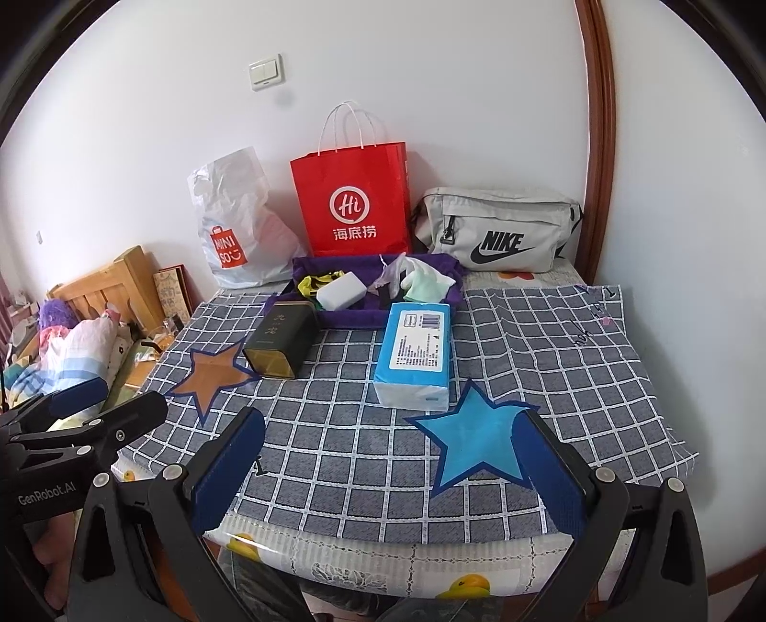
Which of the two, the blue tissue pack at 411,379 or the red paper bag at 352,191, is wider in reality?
the red paper bag
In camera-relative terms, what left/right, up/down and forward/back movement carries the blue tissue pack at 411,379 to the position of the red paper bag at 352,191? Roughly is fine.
100 mm to the left / 337 mm up / 218 mm forward
